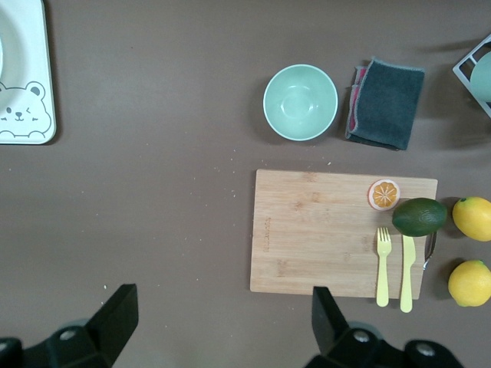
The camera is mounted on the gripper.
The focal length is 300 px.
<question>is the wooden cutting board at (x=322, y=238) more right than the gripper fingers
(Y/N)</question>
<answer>Y</answer>
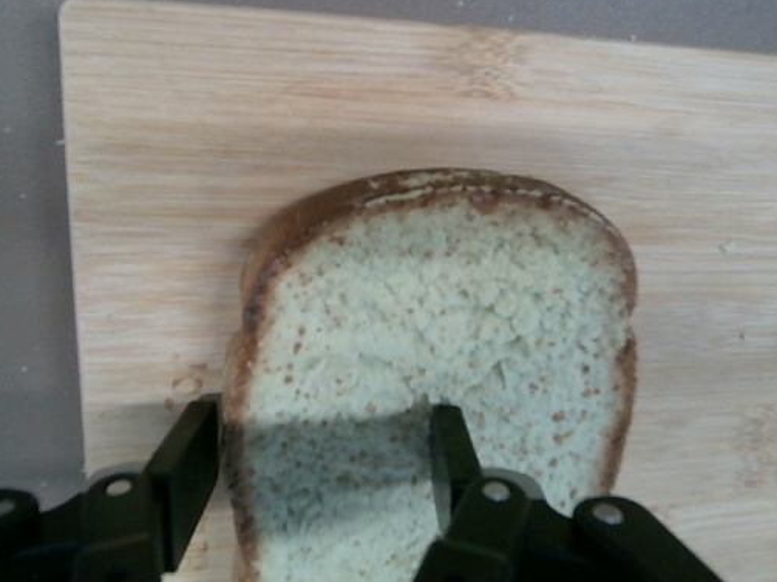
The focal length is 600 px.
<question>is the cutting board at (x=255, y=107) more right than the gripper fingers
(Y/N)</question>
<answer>N</answer>
